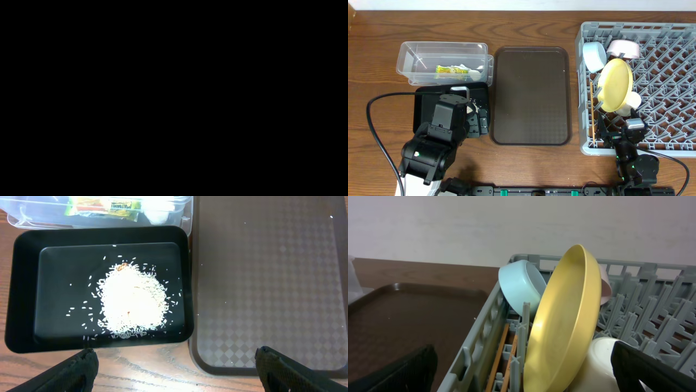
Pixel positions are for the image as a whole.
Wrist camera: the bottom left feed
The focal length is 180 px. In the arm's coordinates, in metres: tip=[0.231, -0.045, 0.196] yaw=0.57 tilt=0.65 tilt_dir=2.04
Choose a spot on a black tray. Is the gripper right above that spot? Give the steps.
Black tray: pixel (24, 294)
Spot straight below the gripper: (165, 339)
Offset right in the picture: about -0.225 m
Offset up in the picture: about 0.067 m
Picture right, in the arm's axes = (cos(yaw), sin(yaw)) = (cos(0.57), sin(0.57)) = (0.842, 0.540)
Picture up, in the arm's axes = (-sin(yaw), cos(yaw)) = (-0.540, 0.842)
Move = offset right * picture right + offset up * picture up = -0.225 * (0.842, 0.540) + 0.067 * (-0.540, 0.842) = (-0.226, -0.065) m
Goal = tip + move = (0.231, -0.045) + (-0.226, -0.065) = (0.005, -0.110) m
Distance to move = sqrt((-0.226)^2 + (-0.065)^2) = 0.235 m
Lined up (within 0.02 m)? 0.235 >= 0.02, so no
